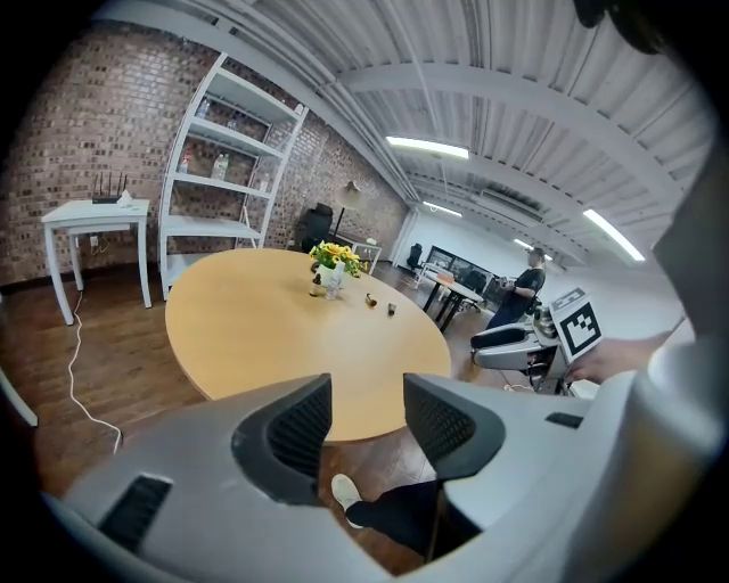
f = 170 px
<question>Answer this for the image: the spot at (410, 358) closer to the camera than the spot at (456, 247)?
a) Yes
b) No</question>
<answer>a</answer>
<question>Does the spot at (245, 145) appear deeper in the image than the spot at (280, 372)?
a) Yes
b) No</question>
<answer>a</answer>
<question>Which one is closer to the lens, the spot at (310, 268) or the spot at (427, 194), in this image?
a) the spot at (427, 194)
b) the spot at (310, 268)</question>
<answer>b</answer>
<question>How far is the spot at (245, 145) away from the spot at (280, 372)?
a) 78.4 in
b) 45.7 in</question>
<answer>a</answer>
<question>Estimate the camera's range to the spot at (385, 213).
a) 193.2 in
b) 89.6 in</question>
<answer>a</answer>
<question>What distance is there between the spot at (456, 247) and the spot at (427, 194)?
a) 162.8 in
b) 328.9 in
c) 664.6 in
d) 80.6 in</question>
<answer>d</answer>
